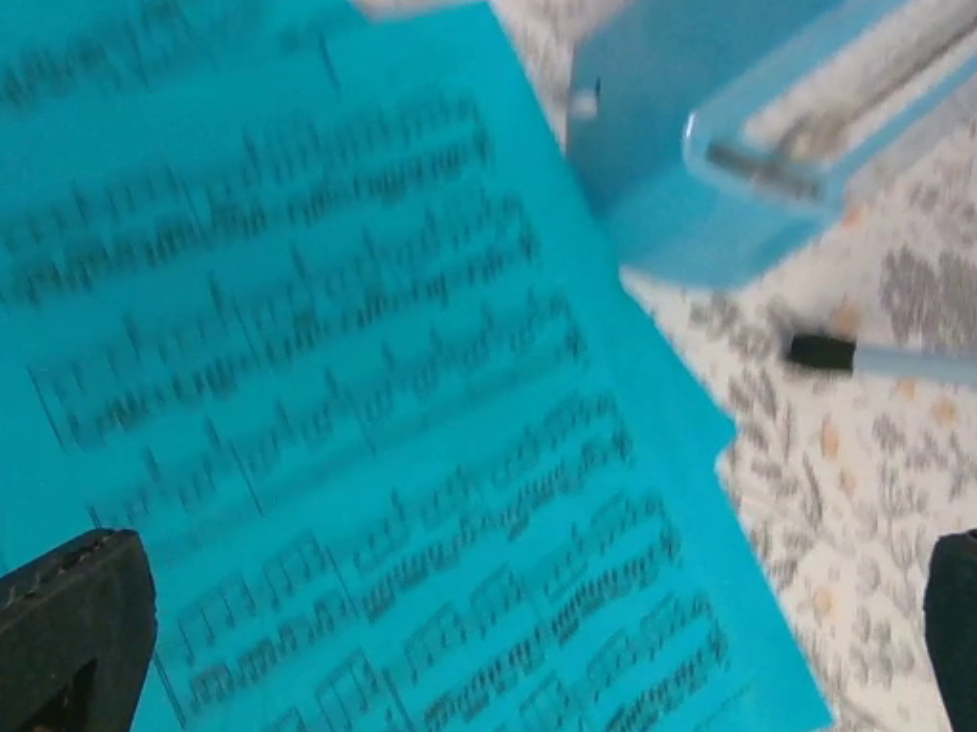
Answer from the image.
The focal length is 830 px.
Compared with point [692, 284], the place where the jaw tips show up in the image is lower.
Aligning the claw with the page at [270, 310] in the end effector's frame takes 8.4 centimetres left and 4.8 centimetres down.
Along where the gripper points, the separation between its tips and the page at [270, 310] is 15.7 centimetres.
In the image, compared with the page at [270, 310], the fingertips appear lower.
